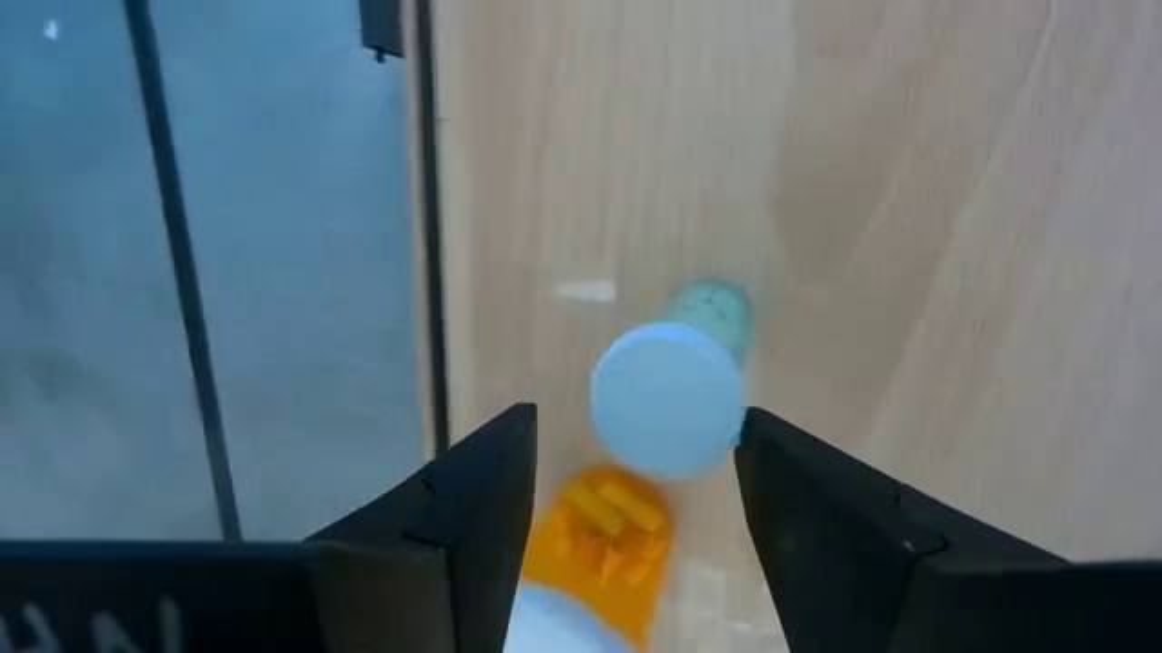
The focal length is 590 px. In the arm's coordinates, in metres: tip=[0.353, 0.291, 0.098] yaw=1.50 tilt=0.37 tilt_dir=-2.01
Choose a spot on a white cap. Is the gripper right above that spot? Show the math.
White cap: at (667, 389)
Going straight down, the gripper lands at: (640, 435)
Gap right in the image ~ 0.007 m
Gap up in the image ~ 0.013 m
Image right, in the arm's axes = (cos(yaw), sin(yaw)) = (cos(1.50), sin(1.50)) = (0.071, 0.997)
Image up, in the arm's axes = (-sin(yaw), cos(yaw)) = (-0.997, 0.071)
Move = gap right * image right + gap up * image up = 0.007 * (0.071, 0.997) + 0.013 * (-0.997, 0.071) = (-0.012, 0.008) m
New position = tip + move = (0.353, 0.291) + (-0.012, 0.008) = (0.341, 0.299) m
Distance to move = sqrt((-0.012)**2 + 0.008**2) = 0.014 m
Lined up (within 0.02 m)? 0.014 < 0.02, so yes
